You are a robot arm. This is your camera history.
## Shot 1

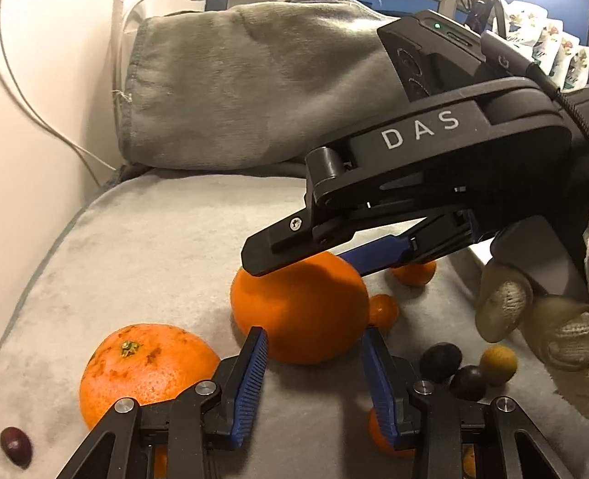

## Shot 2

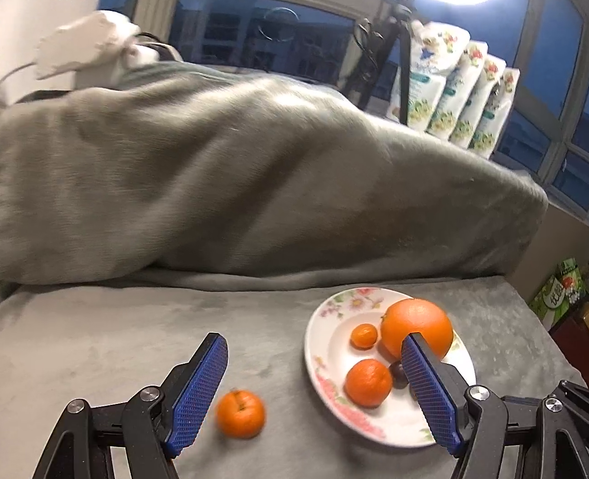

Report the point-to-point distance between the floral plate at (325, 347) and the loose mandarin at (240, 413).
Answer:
roughly 3.9 inches
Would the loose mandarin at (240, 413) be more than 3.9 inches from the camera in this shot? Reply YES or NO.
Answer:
YES
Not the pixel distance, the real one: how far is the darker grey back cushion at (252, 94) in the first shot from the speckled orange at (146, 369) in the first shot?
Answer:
roughly 10.3 inches
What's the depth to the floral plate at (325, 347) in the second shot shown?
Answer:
roughly 9.2 inches
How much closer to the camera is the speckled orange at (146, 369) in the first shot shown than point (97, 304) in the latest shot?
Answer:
5.7 inches
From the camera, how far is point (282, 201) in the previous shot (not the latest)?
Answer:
roughly 10.6 inches
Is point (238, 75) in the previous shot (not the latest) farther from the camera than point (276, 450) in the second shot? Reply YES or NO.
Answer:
YES
